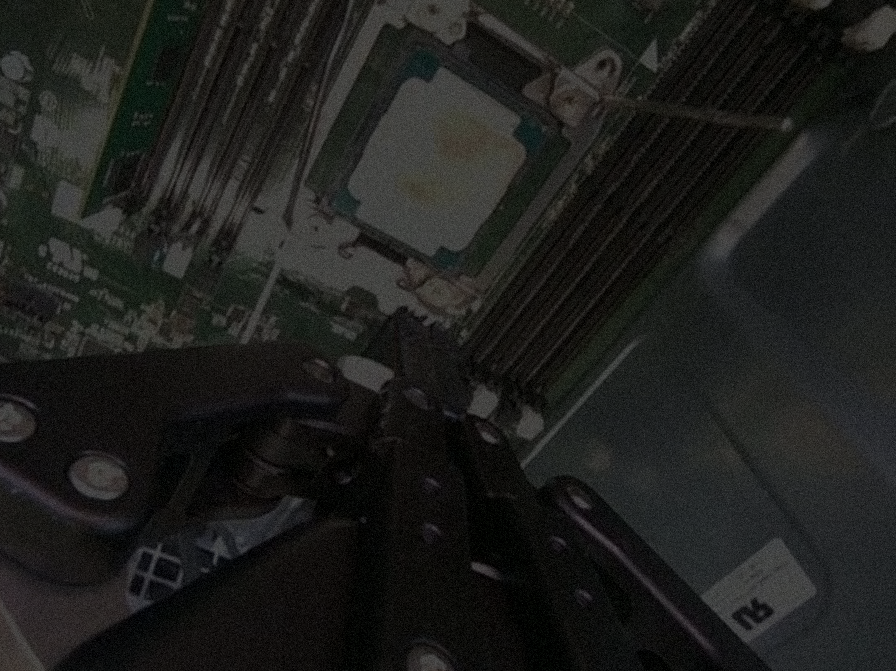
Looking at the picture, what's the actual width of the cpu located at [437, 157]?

4.3 cm

